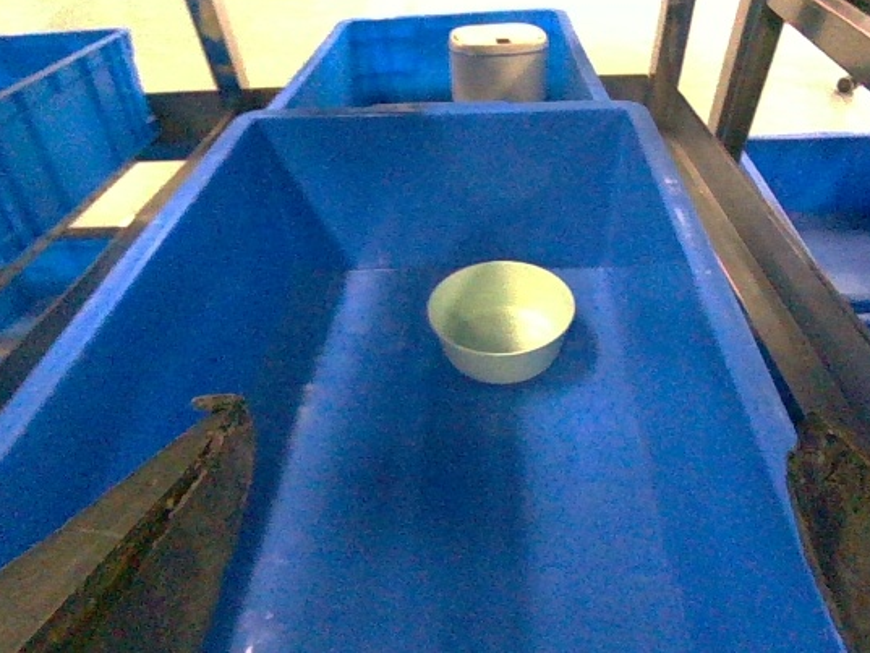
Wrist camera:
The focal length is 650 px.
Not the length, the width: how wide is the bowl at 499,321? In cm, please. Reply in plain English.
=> The bowl at 499,321 is roughly 11.6 centimeters across.
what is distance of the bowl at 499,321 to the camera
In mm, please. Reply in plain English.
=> Along the camera's viewing axis, the bowl at 499,321 is 591 millimeters out.
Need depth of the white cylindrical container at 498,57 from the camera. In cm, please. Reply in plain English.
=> Relative to the camera, the white cylindrical container at 498,57 sits at a depth of 84.6 centimeters.
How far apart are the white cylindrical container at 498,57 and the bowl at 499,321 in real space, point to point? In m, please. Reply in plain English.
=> A straight line from the white cylindrical container at 498,57 to the bowl at 499,321 would be 0.414 meters long.
